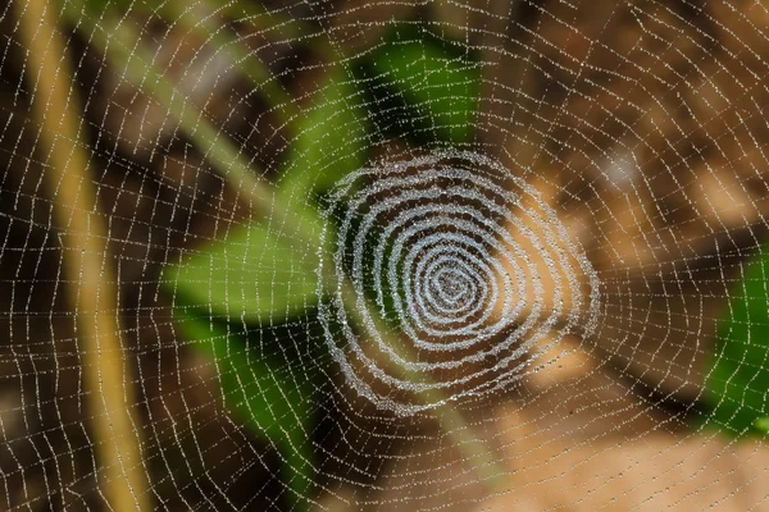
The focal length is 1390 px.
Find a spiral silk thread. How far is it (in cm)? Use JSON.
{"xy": [446, 278], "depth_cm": 23.3}
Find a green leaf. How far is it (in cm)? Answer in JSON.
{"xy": [262, 393], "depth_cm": 22.7}
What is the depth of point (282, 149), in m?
0.22
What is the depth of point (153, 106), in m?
0.22
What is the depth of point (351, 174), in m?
0.22
